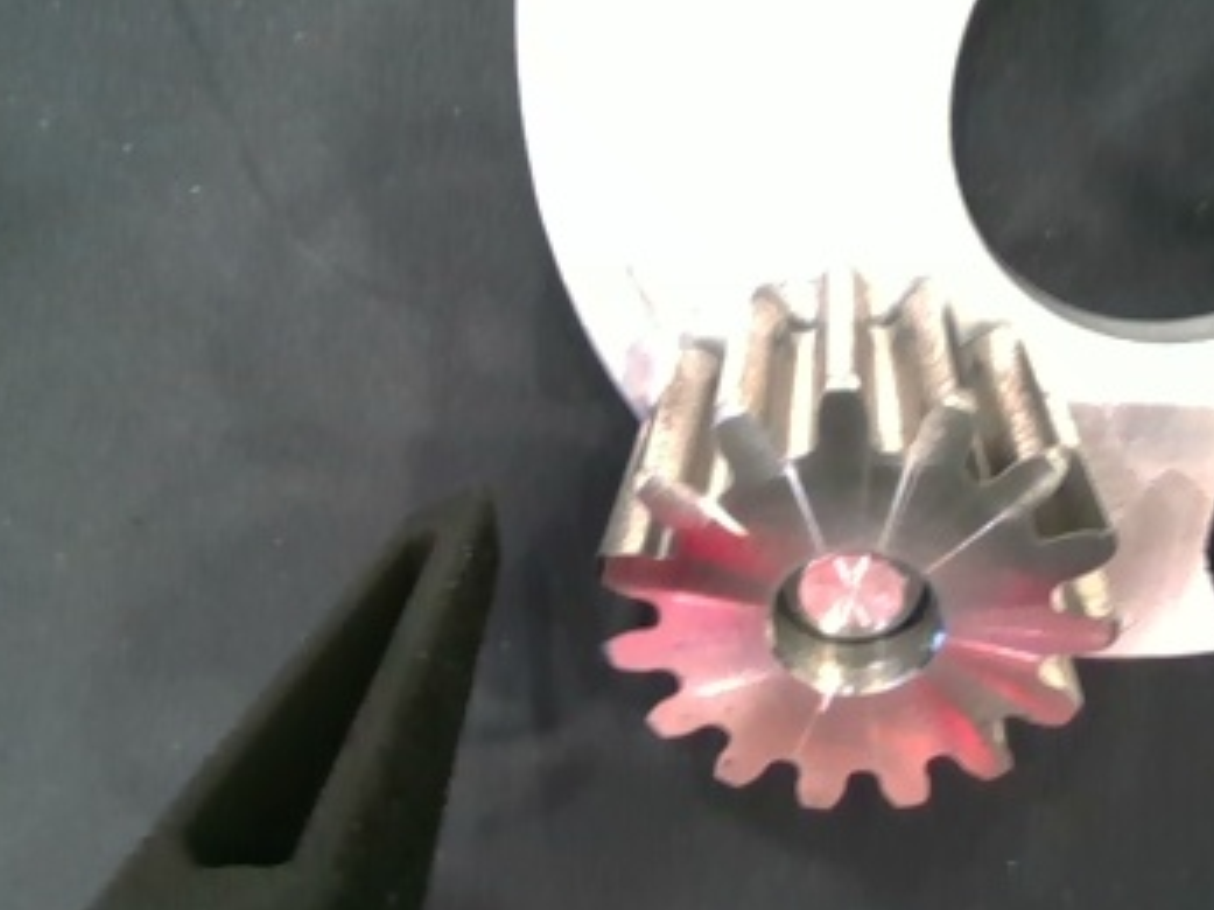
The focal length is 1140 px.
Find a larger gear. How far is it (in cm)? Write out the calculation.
Location: (862, 544)
Edges: (605, 551), (1105, 531)
Size in pixels = sqrt((1105 - 605)^2 + (551 - 531)^2) = 500 px
True size ≈ 4.6 cm
Depth = focal length * true size / size in pixels = 1140 * 4.6 / 500 = 10.5 cm
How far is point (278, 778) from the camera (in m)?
0.091
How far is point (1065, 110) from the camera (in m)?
0.119
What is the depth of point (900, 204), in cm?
12.0
